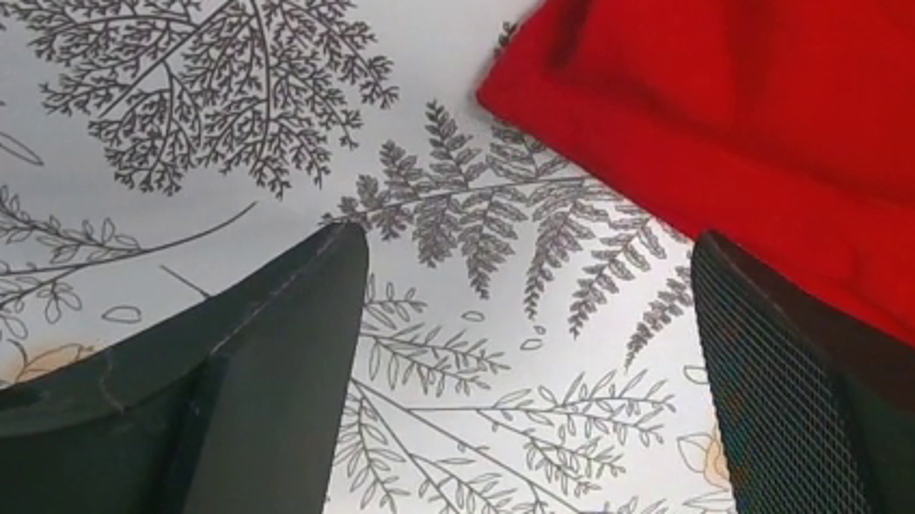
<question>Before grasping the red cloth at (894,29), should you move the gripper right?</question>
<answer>yes</answer>
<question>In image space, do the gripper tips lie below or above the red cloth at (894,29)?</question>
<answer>below</answer>
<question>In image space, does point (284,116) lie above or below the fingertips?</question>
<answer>above</answer>
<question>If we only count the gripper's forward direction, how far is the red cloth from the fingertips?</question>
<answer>approx. 4.2 centimeters</answer>
